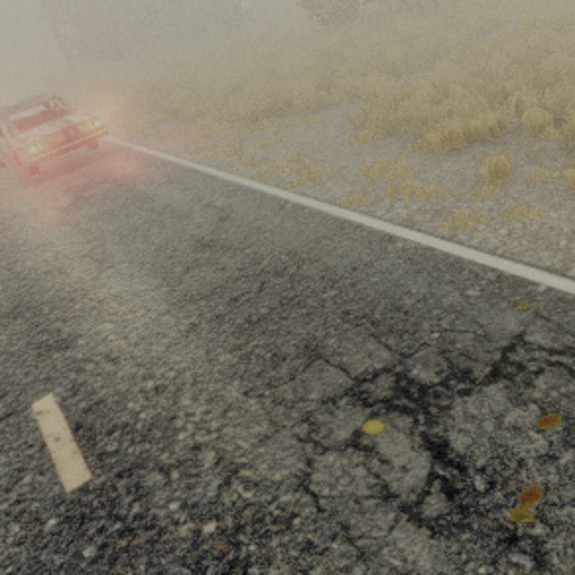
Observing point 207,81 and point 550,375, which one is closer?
point 550,375

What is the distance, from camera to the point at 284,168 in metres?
10.6

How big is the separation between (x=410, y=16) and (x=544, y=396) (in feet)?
64.0

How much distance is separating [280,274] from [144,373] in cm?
164

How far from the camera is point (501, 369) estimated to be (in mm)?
4155

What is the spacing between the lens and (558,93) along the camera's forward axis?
8776 mm

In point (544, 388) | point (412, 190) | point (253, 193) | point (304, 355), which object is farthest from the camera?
point (253, 193)

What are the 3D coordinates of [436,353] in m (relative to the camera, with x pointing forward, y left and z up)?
(4.57, -1.11, -0.48)

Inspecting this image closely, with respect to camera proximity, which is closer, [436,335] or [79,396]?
[436,335]

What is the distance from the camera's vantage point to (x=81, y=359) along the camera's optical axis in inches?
254

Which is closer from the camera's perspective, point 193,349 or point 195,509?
point 195,509

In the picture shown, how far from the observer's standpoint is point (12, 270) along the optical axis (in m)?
9.56

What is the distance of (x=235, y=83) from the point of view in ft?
54.2

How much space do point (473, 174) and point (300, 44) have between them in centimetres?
1681

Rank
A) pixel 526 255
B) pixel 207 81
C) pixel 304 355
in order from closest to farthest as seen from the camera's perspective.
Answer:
pixel 304 355, pixel 526 255, pixel 207 81

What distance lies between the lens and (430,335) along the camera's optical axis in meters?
4.79

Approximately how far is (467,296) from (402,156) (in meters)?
4.60

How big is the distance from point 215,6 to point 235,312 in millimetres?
31675

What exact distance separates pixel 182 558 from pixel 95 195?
912 centimetres

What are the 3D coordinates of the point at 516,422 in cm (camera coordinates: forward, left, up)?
(369, -140, -82)

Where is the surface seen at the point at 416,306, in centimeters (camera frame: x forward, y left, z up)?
(523, -111, -15)

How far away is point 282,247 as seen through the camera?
286 inches

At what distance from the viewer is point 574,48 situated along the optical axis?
1056 cm
